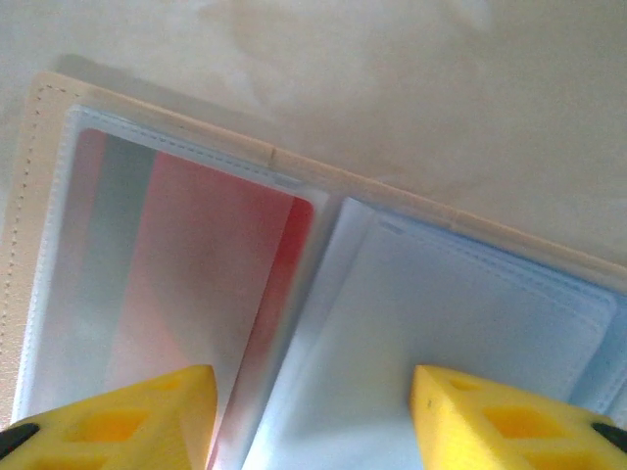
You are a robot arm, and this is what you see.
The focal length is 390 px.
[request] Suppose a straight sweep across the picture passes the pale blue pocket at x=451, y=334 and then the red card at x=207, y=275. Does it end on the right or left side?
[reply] left
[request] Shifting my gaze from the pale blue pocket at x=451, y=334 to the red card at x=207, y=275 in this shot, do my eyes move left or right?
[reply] left
